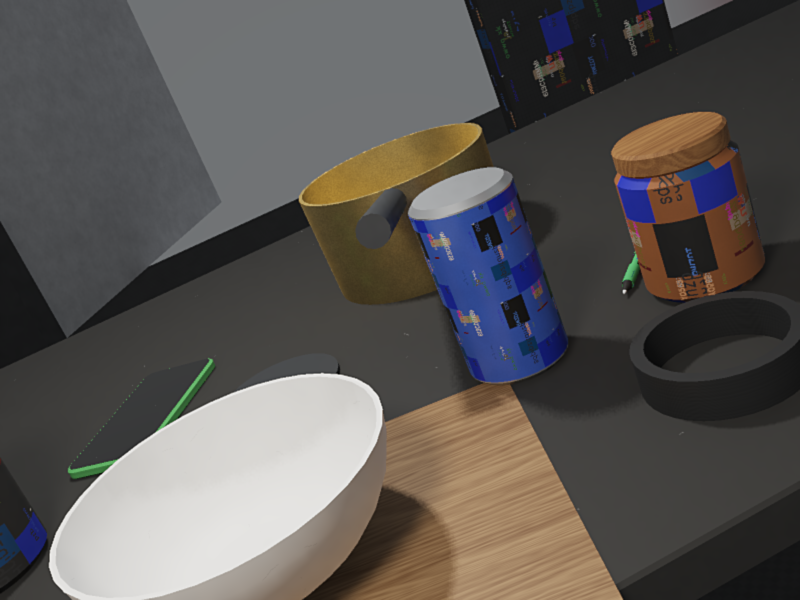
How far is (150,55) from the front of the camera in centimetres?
537.5

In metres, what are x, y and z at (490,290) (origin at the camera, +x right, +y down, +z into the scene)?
(0.053, -0.006, 0.536)

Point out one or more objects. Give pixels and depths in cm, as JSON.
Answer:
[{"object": "jar", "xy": [688, 207], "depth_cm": 54.2}]

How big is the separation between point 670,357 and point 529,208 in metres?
0.347

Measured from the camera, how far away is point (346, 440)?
20.32 inches

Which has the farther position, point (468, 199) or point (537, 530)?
point (468, 199)

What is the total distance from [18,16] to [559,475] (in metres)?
4.635

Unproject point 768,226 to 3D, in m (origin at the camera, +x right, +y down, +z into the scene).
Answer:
(0.255, -0.051, 0.633)

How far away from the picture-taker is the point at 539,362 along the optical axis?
1.826ft

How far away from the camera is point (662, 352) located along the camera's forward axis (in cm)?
52.2

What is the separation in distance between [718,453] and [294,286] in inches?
21.15

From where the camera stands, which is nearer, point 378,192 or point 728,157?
point 728,157

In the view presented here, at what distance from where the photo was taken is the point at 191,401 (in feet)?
2.406

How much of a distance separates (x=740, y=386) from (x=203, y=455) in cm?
30.3

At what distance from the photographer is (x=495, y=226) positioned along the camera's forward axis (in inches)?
20.66

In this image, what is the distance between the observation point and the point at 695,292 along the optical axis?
565mm

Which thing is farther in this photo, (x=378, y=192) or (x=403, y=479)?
(x=378, y=192)

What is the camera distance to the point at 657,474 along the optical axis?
438mm
